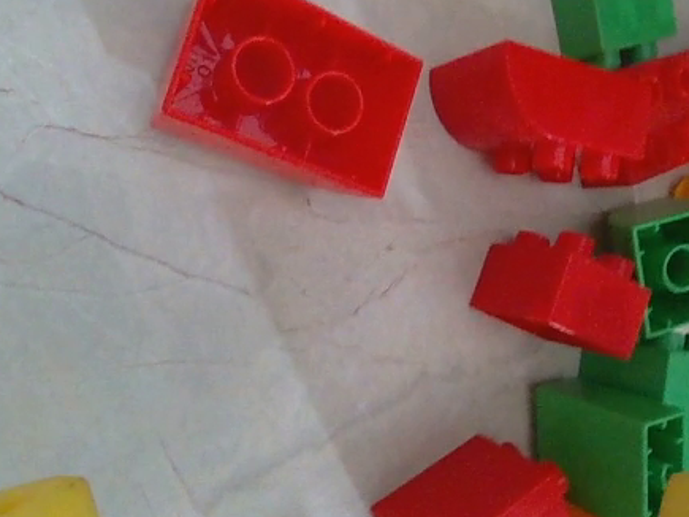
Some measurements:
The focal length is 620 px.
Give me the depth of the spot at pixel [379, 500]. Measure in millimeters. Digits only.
163

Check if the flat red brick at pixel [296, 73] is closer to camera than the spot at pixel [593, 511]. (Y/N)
Y.

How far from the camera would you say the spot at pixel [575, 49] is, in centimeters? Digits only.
17.6

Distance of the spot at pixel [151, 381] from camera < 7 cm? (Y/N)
N.

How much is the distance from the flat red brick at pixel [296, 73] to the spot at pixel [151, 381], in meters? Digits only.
0.073

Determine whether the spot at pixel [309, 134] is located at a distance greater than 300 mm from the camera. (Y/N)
N.

